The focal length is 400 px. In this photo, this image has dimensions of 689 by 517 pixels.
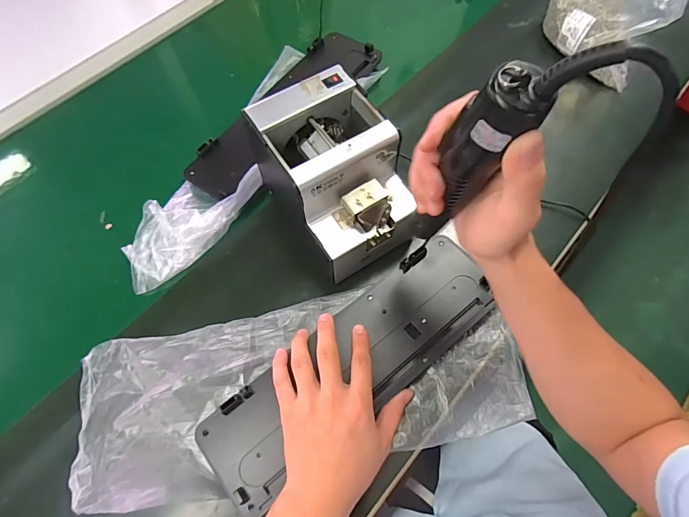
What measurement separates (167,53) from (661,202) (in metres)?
1.521

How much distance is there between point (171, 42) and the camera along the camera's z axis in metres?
1.090

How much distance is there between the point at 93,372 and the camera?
42.4 centimetres

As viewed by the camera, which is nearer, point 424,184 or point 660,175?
point 424,184

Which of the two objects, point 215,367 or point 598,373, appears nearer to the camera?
point 598,373

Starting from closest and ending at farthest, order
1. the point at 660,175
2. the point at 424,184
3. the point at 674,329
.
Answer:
the point at 424,184 → the point at 674,329 → the point at 660,175

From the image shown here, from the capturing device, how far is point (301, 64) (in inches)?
25.83

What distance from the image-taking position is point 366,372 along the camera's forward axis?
1.346 ft

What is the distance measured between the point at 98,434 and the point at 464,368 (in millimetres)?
390

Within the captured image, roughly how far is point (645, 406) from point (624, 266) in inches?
39.22

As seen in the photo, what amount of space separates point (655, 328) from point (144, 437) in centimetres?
128.6

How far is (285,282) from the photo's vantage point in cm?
51.3

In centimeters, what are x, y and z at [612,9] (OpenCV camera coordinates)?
(40.8, -37.8, 61.1)

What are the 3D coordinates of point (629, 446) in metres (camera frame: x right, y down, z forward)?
(0.246, 0.162, 0.348)

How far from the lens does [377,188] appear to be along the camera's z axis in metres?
0.439

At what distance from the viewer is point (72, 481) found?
0.371 m

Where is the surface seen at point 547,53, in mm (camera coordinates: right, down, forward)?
(355, -358, 702)

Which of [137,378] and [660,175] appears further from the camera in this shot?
[660,175]

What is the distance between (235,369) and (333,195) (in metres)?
0.223

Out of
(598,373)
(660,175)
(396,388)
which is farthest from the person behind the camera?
(660,175)

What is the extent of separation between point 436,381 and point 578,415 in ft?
0.447

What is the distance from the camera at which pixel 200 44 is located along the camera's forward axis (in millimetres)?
1124

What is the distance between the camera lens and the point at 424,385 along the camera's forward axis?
1.452ft
